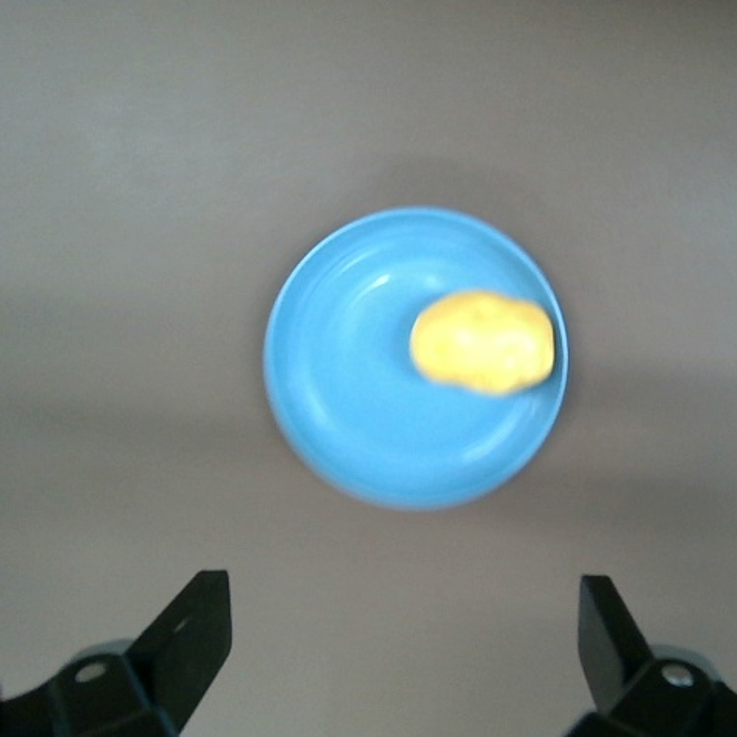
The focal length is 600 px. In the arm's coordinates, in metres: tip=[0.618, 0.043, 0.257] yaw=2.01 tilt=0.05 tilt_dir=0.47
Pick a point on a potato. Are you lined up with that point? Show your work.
Potato: pixel (479, 343)
Going straight down, the gripper lands at: (429, 398)
Offset right in the picture: about 0.033 m
Offset up in the picture: about 0.043 m
Picture right, in the arm's axes = (cos(yaw), sin(yaw)) = (cos(2.01), sin(2.01)) = (-0.425, 0.905)
Picture up, in the arm's axes = (-sin(yaw), cos(yaw)) = (-0.905, -0.425)
Move = offset right * picture right + offset up * picture up = 0.033 * (-0.425, 0.905) + 0.043 * (-0.905, -0.425) = (-0.053, 0.012) m
New position = tip + move = (0.618, 0.043) + (-0.053, 0.012) = (0.565, 0.055) m
Distance to move = sqrt((-0.053)^2 + 0.012^2) = 0.054 m
Lined up (within 0.02 m)? 0.054 >= 0.02, so no
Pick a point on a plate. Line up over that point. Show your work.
Plate: pixel (355, 399)
Going straight down, the gripper lands at: (429, 398)
Offset right in the picture: about -0.050 m
Offset up in the picture: about 0.000 m
Picture right, in the arm's axes = (cos(yaw), sin(yaw)) = (cos(2.01), sin(2.01)) = (-0.425, 0.905)
Picture up, in the arm's axes = (-sin(yaw), cos(yaw)) = (-0.905, -0.425)
Move = offset right * picture right + offset up * picture up = -0.050 * (-0.425, 0.905) + 0.000 * (-0.905, -0.425) = (0.021, -0.045) m
New position = tip + move = (0.618, 0.043) + (0.021, -0.045) = (0.639, -0.002) m
Distance to move = sqrt(0.021^2 + (-0.045)^2) = 0.050 m
Already lined up (within 0.02 m)? 0.050 >= 0.02, so no
